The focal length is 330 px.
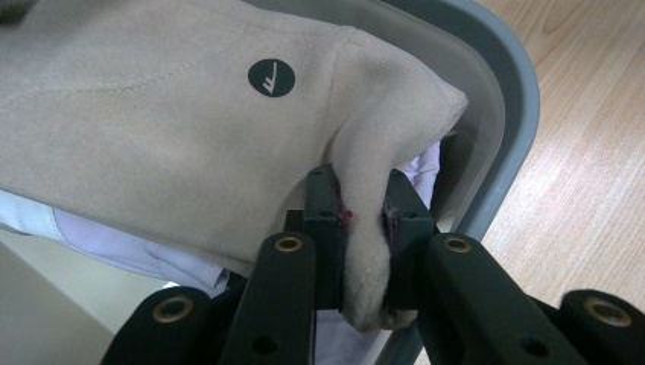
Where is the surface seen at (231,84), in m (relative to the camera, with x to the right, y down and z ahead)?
(-0.037, -0.040, 0.133)

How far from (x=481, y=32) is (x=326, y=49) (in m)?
0.062

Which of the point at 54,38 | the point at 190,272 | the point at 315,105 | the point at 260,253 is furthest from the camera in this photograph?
the point at 54,38

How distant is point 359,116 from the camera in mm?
111

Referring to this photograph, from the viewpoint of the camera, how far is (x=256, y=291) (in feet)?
0.193

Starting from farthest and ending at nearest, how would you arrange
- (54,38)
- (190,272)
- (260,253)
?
(54,38) > (190,272) > (260,253)

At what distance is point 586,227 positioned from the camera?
0.545ft

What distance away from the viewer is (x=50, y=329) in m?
0.174

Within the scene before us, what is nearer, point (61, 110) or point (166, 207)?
point (166, 207)

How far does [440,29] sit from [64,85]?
0.145m

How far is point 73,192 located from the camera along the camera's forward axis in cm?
11.0

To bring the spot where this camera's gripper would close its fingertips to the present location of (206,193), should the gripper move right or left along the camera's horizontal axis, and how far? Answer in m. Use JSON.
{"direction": "left", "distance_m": 0.048}

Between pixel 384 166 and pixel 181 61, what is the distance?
10.1 centimetres

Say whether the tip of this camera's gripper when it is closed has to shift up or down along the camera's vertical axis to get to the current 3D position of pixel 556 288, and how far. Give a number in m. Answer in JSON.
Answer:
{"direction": "down", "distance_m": 0.044}

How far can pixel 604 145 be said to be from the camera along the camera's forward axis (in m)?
0.175

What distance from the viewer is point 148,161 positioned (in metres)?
0.115

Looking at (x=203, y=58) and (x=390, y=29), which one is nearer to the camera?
(x=390, y=29)

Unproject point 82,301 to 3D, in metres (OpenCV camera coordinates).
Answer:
(-0.130, 0.065, 0.178)

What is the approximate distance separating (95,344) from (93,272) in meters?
0.037

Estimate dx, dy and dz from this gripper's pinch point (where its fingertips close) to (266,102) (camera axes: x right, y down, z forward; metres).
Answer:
(-0.031, -0.038, 0.014)

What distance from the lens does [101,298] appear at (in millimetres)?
178

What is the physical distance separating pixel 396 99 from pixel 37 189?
0.409 feet

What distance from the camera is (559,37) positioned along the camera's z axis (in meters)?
0.192

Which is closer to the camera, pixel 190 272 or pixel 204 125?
pixel 190 272

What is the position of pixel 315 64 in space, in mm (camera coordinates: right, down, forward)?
(-3, -46, 129)

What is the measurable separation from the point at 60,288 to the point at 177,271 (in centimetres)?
13.1

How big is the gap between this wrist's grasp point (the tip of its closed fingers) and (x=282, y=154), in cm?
2.9
